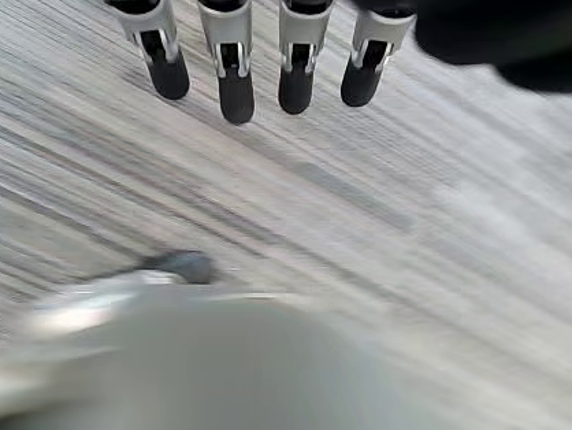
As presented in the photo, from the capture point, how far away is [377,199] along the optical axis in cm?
62.9

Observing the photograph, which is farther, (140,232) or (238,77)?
(140,232)

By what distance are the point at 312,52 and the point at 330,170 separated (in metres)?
0.461

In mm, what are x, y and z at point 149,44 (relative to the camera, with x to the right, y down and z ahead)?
(-45, -57, 141)

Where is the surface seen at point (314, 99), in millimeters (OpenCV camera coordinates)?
(40, -165, 598)

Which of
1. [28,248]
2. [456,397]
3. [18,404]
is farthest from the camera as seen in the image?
[456,397]

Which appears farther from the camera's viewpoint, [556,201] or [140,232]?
[556,201]

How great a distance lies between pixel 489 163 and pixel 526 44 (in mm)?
710

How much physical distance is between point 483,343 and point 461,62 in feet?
2.352

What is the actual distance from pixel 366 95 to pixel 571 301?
77.9cm

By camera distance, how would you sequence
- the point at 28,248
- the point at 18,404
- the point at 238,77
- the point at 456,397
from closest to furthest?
the point at 238,77 → the point at 18,404 → the point at 28,248 → the point at 456,397

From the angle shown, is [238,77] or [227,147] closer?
[238,77]

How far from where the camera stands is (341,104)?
2.007 feet

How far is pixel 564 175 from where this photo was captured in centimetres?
76.6

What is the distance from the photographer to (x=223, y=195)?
556 mm

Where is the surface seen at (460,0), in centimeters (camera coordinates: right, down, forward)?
(2.7, -3.3, 6.5)

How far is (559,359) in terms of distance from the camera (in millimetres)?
748

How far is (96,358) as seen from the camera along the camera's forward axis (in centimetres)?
26.5

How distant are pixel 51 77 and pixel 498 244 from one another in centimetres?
69.3

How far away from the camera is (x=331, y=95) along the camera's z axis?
607 millimetres

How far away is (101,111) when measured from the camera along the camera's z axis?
511 mm

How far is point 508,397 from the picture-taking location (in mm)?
708
